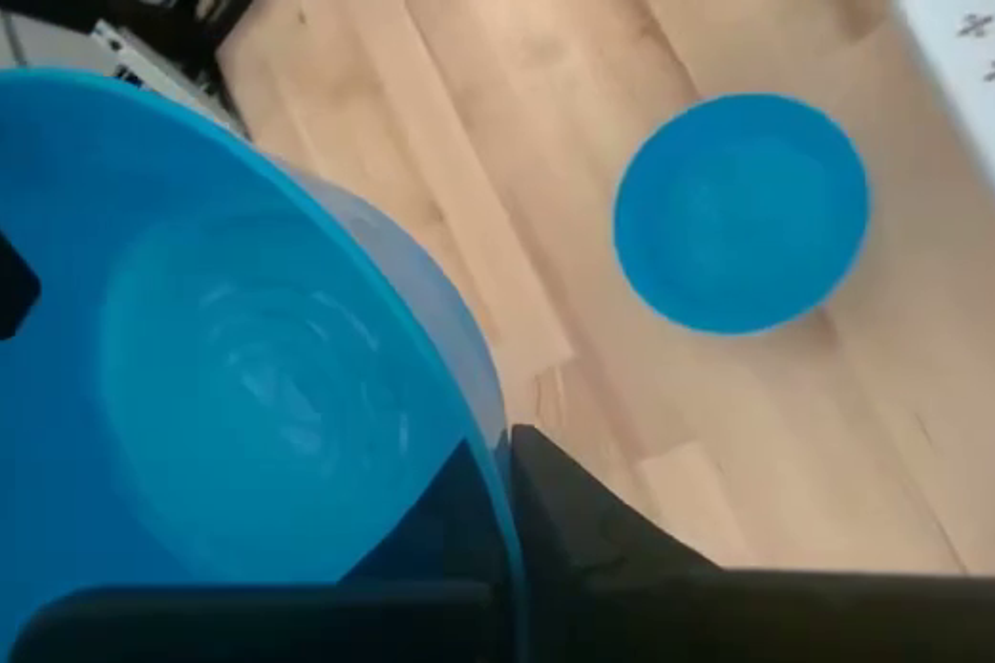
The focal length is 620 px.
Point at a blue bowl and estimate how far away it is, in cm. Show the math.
Position in the image: (741, 197)
Edges: (742, 96), (742, 333)
Apparent size = 333 - 96 = 237 px
True size: about 11.9 cm
Depth = focal length * true size / apparent size = 620 * 11.9 / 237 = 31.1 cm
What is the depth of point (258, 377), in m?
0.14
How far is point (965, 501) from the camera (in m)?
0.31
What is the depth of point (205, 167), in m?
0.11
